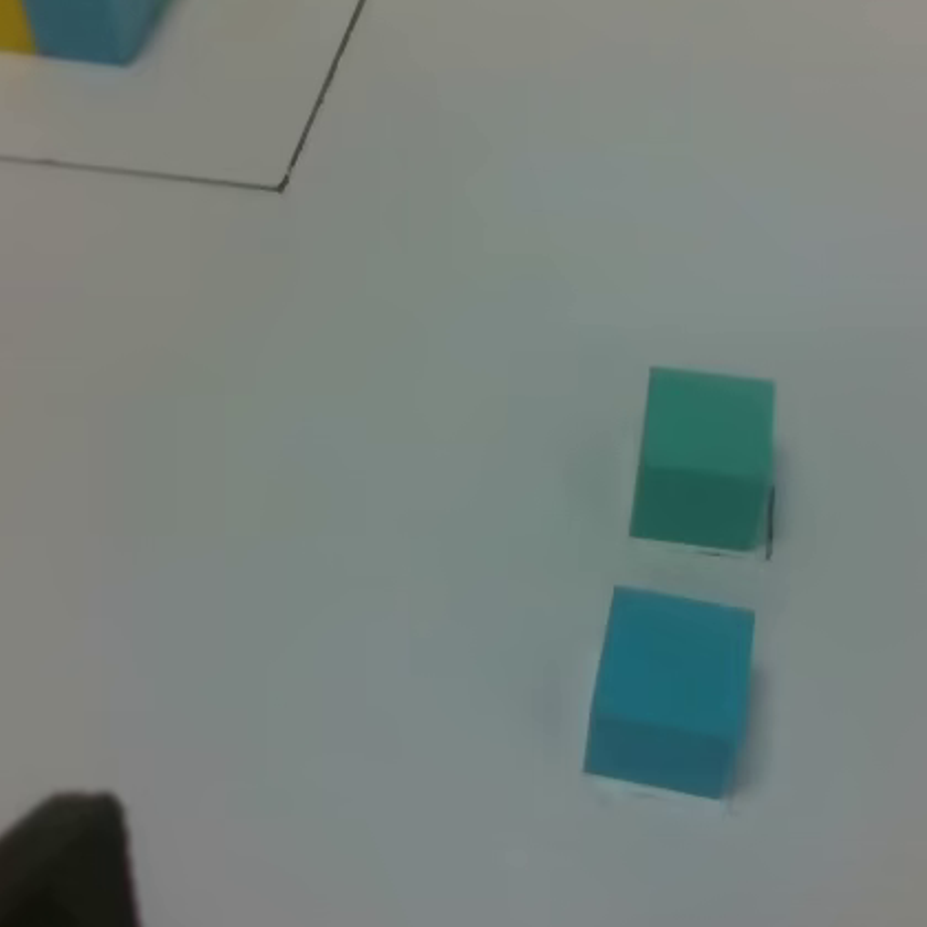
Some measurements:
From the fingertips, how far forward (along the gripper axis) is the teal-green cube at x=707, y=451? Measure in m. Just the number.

0.283

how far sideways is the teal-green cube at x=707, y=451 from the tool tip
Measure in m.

0.066 to the right

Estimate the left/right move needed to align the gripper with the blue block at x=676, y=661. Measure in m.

0.049 to the right

